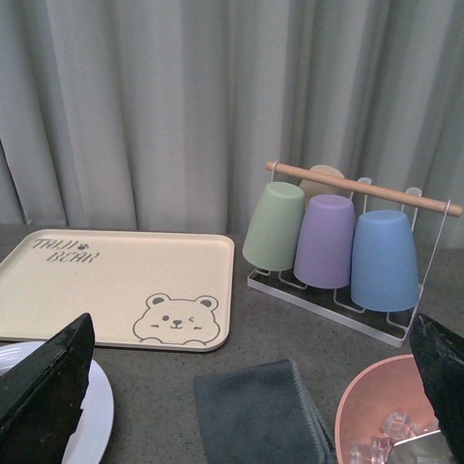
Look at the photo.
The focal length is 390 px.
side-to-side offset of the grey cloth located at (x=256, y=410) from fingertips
right by 3.7 cm
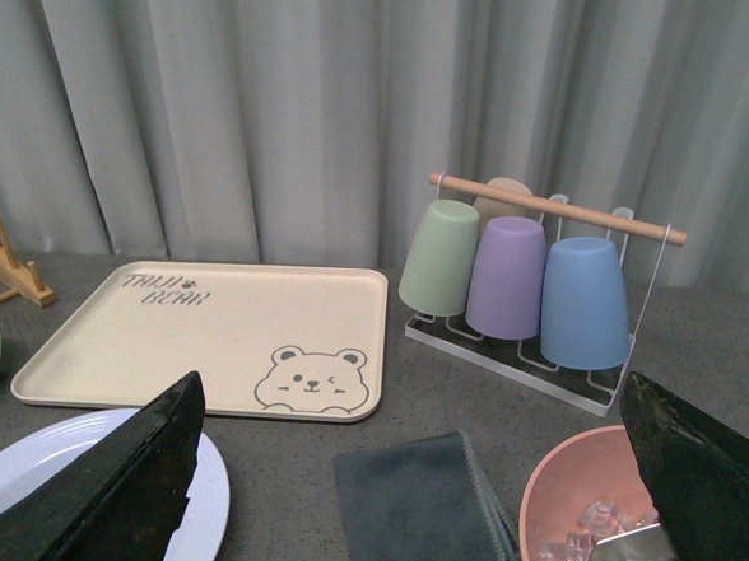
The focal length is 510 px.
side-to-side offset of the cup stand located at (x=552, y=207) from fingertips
right by 17.5 cm
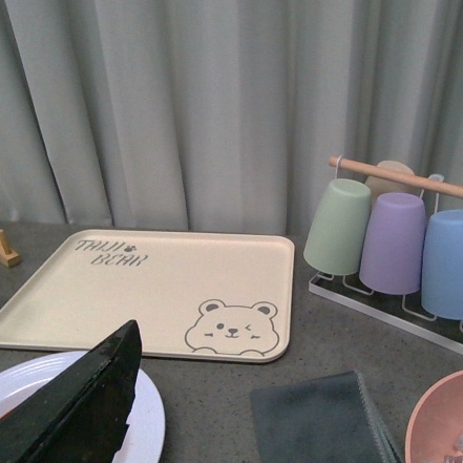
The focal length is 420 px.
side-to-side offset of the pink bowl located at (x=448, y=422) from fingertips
right by 14.2 cm
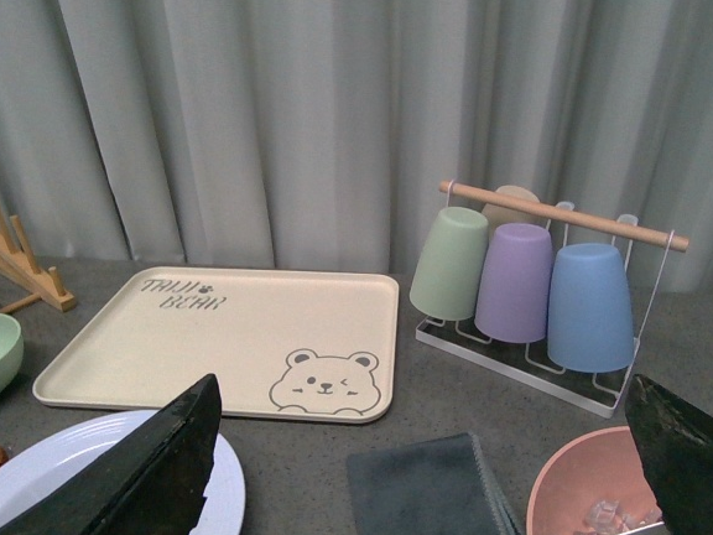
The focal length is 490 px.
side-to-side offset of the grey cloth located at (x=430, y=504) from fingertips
right by 3.7 cm
